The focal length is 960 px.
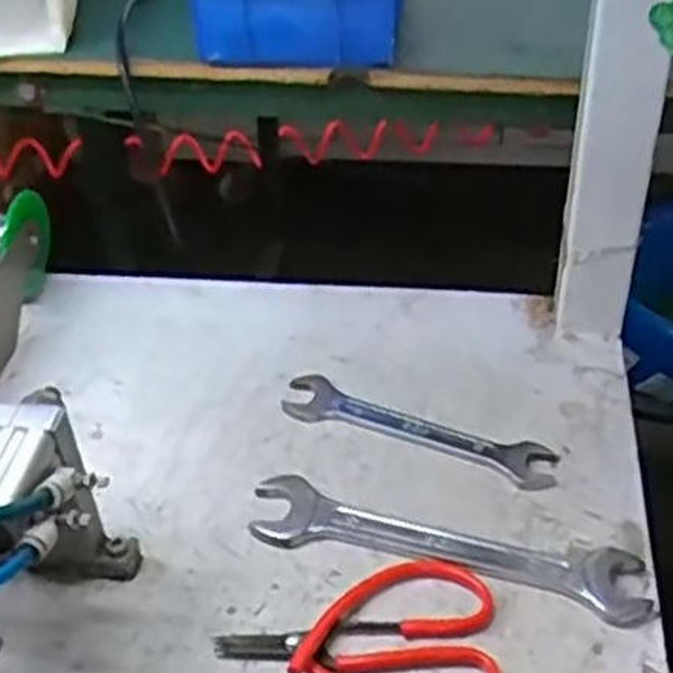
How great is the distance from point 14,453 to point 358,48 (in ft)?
1.135

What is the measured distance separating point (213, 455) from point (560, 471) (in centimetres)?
19.6

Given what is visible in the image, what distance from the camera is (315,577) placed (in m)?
0.488

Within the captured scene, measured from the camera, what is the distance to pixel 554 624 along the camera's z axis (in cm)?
46.1

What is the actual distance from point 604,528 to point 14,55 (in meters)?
0.497

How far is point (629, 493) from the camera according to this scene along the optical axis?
517mm

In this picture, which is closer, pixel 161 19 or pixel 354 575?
pixel 354 575

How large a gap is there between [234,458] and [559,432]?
0.614 ft

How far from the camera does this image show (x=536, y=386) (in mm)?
586

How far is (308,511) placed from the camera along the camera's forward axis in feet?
1.679

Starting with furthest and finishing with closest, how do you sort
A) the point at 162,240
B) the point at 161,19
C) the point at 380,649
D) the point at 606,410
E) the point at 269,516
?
1. the point at 162,240
2. the point at 161,19
3. the point at 606,410
4. the point at 269,516
5. the point at 380,649

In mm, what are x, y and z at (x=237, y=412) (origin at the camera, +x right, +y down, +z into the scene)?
(-60, 46, 585)

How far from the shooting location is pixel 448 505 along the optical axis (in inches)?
20.16

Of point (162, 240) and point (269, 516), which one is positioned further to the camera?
point (162, 240)

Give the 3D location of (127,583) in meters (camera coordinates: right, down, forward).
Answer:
(-0.106, 0.126, 0.489)

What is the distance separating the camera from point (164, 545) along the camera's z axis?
508 millimetres

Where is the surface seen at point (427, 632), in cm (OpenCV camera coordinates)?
(4.3, 14.0, 45.8)

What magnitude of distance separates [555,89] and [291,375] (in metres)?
0.246

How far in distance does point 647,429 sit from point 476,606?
0.948 metres

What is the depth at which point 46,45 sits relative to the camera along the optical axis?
663mm

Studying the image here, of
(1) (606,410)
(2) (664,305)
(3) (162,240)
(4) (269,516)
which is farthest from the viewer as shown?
(3) (162,240)

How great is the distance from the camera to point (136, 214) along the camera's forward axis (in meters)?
2.092

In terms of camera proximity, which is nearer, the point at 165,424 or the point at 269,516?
the point at 269,516
